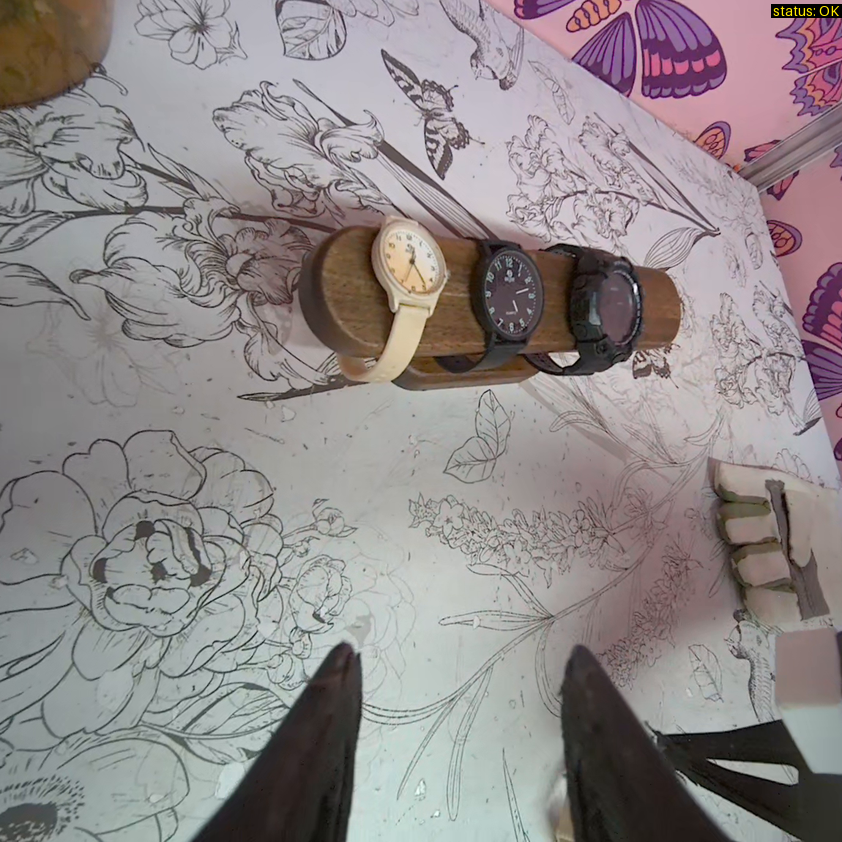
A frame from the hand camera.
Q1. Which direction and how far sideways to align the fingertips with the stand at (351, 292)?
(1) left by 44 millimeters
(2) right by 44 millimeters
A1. (1)

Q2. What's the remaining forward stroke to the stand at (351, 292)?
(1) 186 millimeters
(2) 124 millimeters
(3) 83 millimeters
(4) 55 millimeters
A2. (2)

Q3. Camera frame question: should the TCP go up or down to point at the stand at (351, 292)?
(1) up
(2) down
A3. (1)

